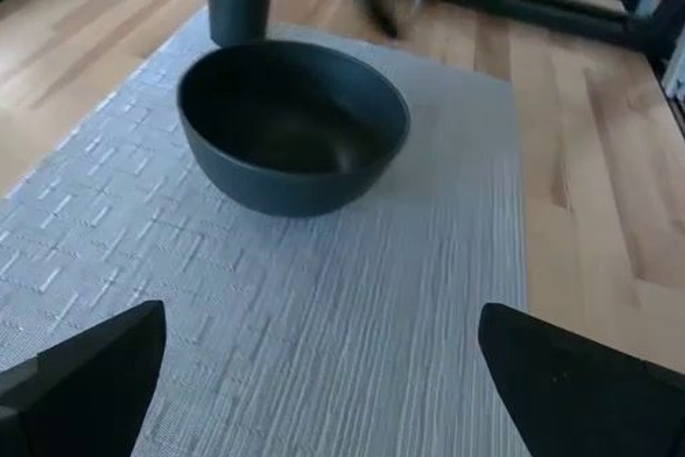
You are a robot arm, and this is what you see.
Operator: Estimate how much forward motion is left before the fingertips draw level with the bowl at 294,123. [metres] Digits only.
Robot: 0.273
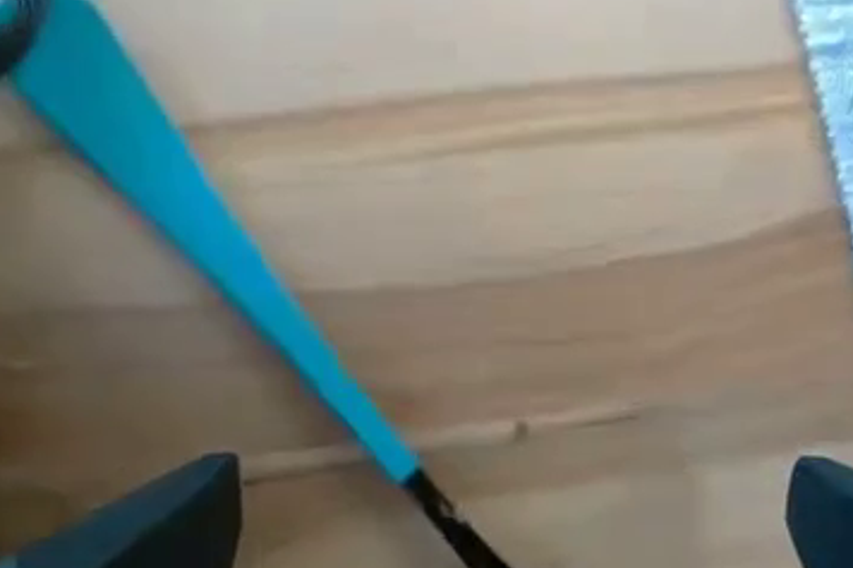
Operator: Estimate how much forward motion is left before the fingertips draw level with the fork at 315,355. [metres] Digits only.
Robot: 0.021
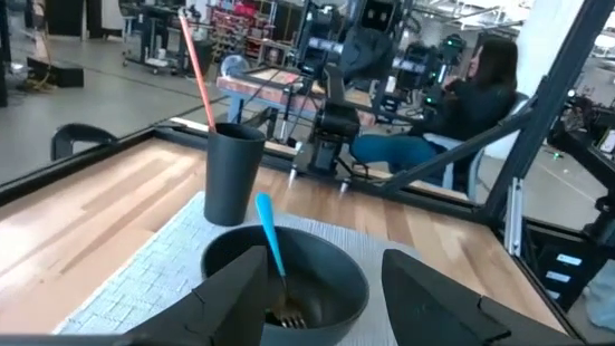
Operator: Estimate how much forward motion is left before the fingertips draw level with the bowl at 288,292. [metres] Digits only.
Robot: 0.231
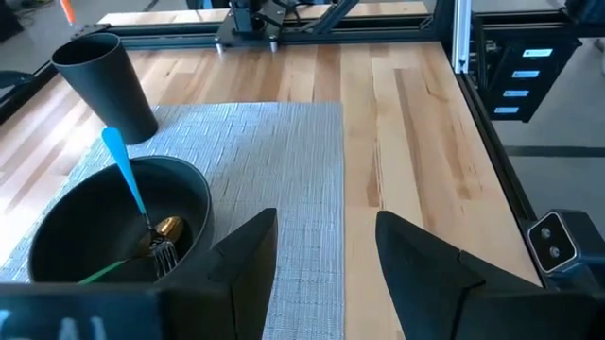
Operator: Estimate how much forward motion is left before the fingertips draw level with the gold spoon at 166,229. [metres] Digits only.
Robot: 0.173
